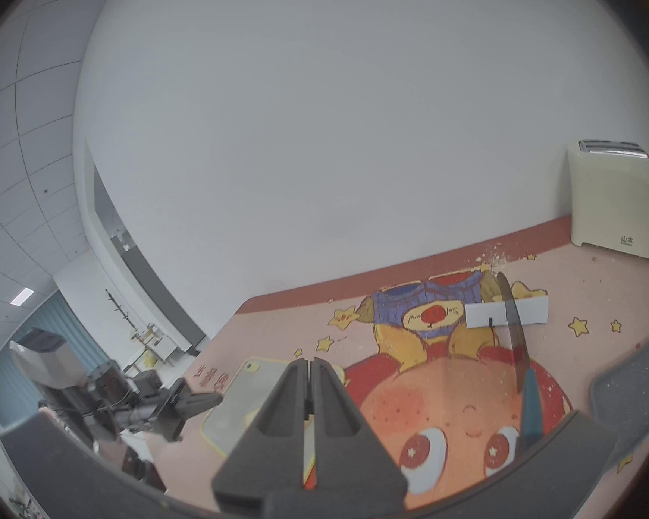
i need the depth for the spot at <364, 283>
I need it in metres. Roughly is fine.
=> approx. 0.46 m
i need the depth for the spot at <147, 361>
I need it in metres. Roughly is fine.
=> approx. 2.49 m
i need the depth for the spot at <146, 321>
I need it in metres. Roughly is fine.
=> approx. 2.51 m
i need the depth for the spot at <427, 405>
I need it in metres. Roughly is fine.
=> approx. 0.17 m
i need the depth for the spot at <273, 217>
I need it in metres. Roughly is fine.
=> approx. 0.52 m
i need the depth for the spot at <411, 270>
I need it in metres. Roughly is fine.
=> approx. 0.41 m
